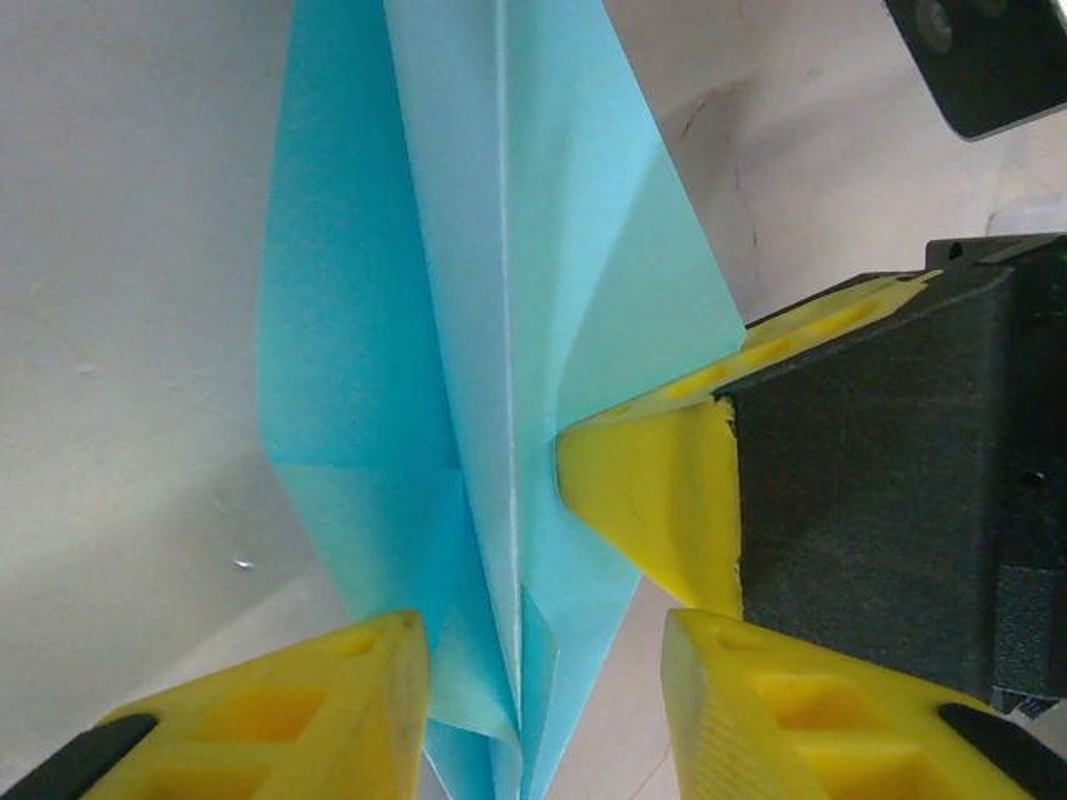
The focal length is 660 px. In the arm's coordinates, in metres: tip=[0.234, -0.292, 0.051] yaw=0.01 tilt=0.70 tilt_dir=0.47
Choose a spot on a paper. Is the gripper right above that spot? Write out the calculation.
Paper: at (490, 267)
Going straight down, the gripper lands at: (438, 570)
Offset right in the image ≈ 0.003 m
Offset up in the image ≈ 0.054 m
Image right, in the arm's axes = (cos(yaw), sin(yaw)) = (cos(0.01), sin(0.01)) = (1.000, 0.010)
Image up, in the arm's axes = (-sin(yaw), cos(yaw)) = (-0.010, 1.000)
Move = offset right × image right + offset up × image up = 0.003 × (1.000, 0.010) + 0.054 × (-0.010, 1.000) = (0.002, 0.054) m
Target = tip + move = (0.234, -0.292) + (0.002, 0.054) = (0.236, -0.238) m
Length of the move = √(0.002² + 0.054²) = 0.054 m
Lined up (within 0.02 m)? 0.054 ≥ 0.02, so no
